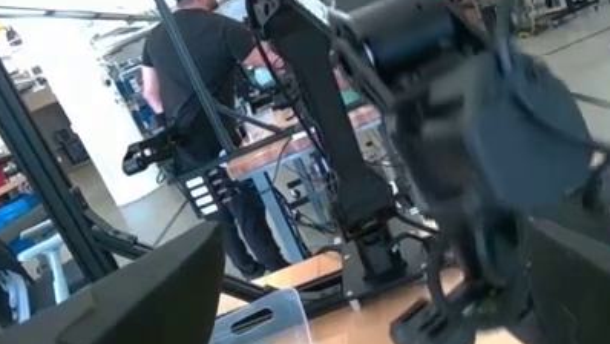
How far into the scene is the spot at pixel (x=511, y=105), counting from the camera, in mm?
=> Approximately 229 mm.
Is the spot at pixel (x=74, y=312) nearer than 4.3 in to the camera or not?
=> Yes
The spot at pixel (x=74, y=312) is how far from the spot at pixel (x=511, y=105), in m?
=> It comes to 0.213 m.
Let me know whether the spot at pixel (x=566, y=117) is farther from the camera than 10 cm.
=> Yes
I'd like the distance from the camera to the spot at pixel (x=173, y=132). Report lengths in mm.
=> I'd say 2056 mm.
